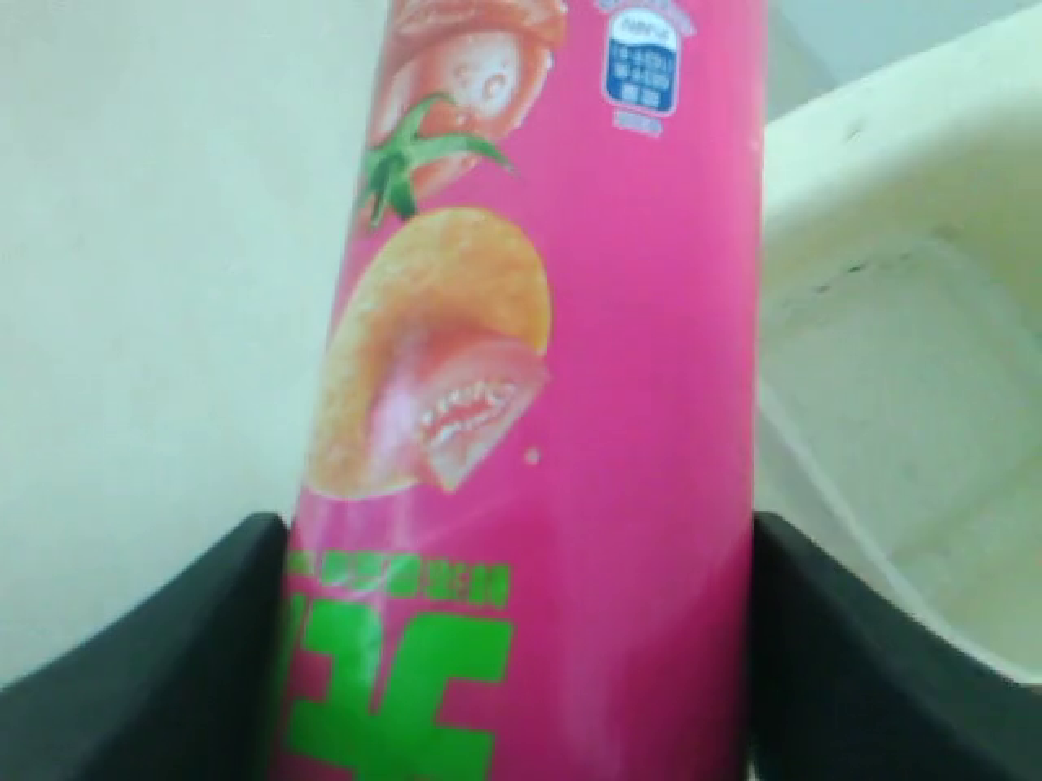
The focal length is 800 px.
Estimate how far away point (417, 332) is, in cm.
9.3
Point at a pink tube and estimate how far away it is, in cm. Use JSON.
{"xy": [523, 541], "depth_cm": 8.3}
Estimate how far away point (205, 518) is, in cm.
32.2
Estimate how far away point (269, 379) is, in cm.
35.0
